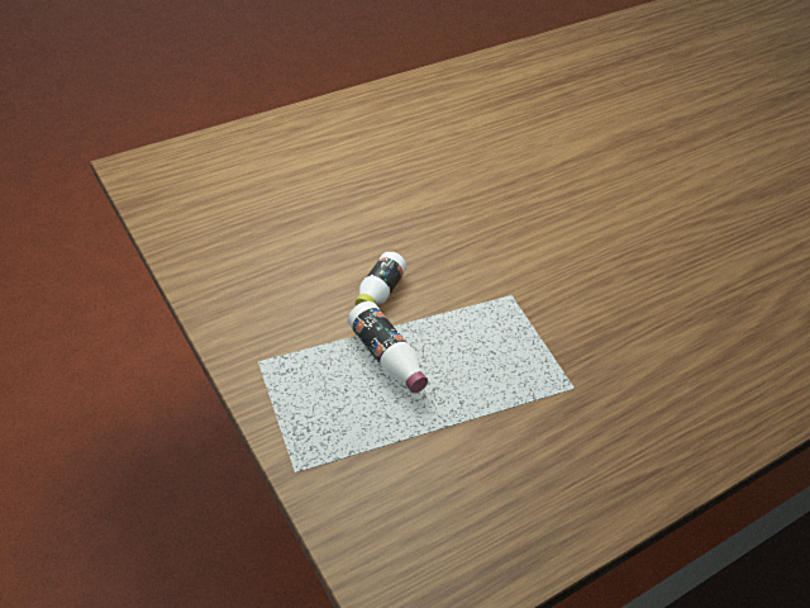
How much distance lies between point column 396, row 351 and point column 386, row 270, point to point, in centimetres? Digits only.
17.8
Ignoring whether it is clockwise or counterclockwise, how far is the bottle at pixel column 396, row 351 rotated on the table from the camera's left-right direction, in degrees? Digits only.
58
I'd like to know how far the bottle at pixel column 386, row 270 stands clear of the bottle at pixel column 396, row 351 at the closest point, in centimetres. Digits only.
0.7
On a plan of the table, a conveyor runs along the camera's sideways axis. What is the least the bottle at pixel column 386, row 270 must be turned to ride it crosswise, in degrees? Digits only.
24
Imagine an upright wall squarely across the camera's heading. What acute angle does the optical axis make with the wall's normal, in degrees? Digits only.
44
